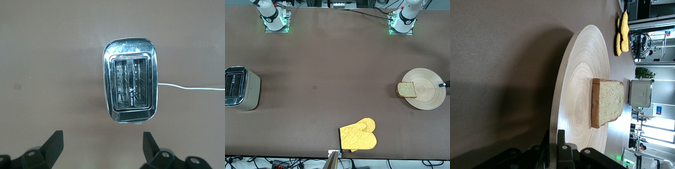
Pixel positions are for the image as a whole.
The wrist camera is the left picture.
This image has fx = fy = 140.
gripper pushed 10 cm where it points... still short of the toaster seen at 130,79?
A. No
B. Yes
B. Yes
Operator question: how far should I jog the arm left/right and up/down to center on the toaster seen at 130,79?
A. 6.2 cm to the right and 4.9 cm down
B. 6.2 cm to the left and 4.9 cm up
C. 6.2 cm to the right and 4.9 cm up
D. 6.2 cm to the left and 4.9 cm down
C. 6.2 cm to the right and 4.9 cm up
